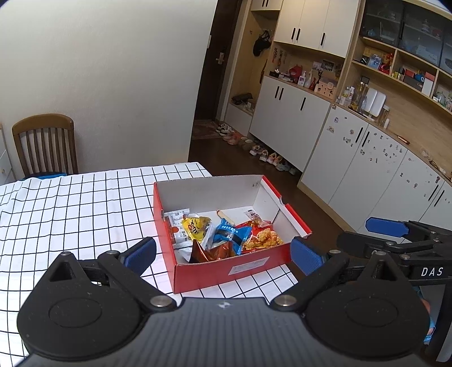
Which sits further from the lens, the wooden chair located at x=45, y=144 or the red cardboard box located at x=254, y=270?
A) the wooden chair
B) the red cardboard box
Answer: A
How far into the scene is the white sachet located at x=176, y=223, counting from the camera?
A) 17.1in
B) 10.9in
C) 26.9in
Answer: A
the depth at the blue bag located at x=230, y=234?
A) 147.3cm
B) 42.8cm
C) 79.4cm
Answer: B
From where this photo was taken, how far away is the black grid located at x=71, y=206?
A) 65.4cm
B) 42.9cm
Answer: B
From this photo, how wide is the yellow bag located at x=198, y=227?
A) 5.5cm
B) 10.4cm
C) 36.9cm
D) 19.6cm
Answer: A
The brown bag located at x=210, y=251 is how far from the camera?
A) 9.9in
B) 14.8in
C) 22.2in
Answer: B
